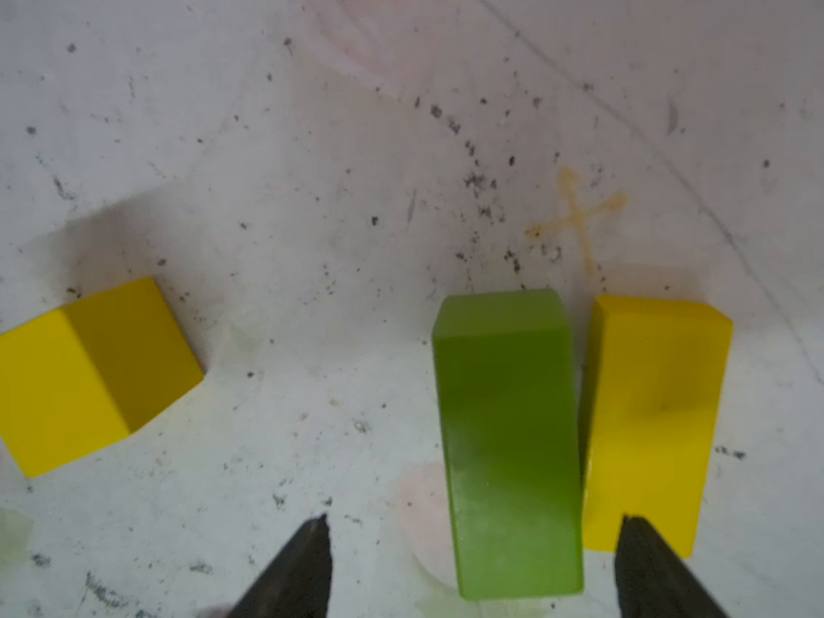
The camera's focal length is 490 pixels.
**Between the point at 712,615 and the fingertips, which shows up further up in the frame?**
the fingertips

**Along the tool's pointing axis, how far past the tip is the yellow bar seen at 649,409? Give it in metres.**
0.027 metres

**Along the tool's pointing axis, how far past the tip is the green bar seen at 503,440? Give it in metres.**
0.016 metres

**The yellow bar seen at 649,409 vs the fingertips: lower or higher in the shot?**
higher

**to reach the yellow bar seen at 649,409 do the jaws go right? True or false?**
true

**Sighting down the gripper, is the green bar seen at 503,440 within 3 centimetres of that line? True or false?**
true

